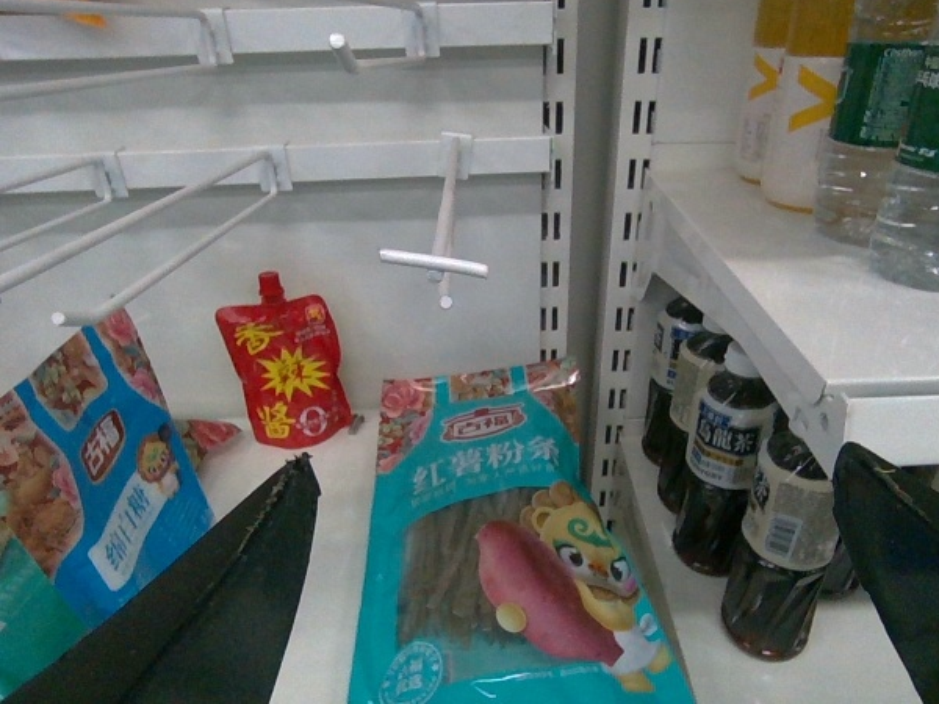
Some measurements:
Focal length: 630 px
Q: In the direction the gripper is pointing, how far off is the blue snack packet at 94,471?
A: The forward distance from the fingertips along the gripper's axis to the blue snack packet at 94,471 is 18.0 centimetres.
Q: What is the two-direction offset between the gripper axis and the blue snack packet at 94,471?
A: The sideways and vertical offset from the gripper's axis to the blue snack packet at 94,471 is 23.3 centimetres left and 15.9 centimetres down.
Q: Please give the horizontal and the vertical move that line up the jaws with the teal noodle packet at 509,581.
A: The horizontal and vertical correction to target the teal noodle packet at 509,581 is 1.1 centimetres left and 26.8 centimetres down.
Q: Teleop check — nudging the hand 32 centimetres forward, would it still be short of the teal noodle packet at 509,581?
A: no
